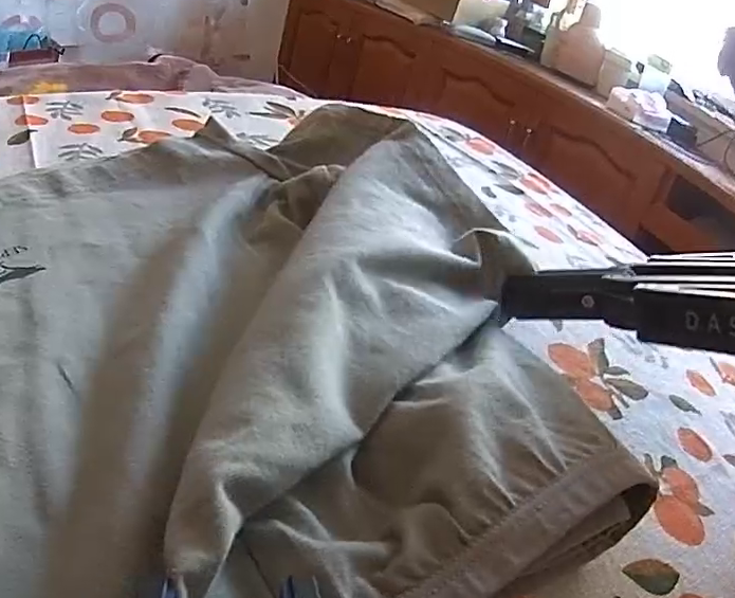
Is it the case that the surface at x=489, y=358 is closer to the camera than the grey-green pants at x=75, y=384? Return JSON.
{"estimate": false}
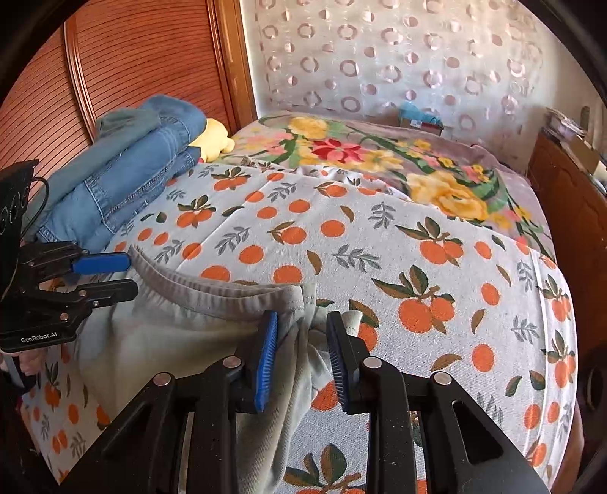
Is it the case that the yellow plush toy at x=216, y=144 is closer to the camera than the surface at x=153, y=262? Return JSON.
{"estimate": false}
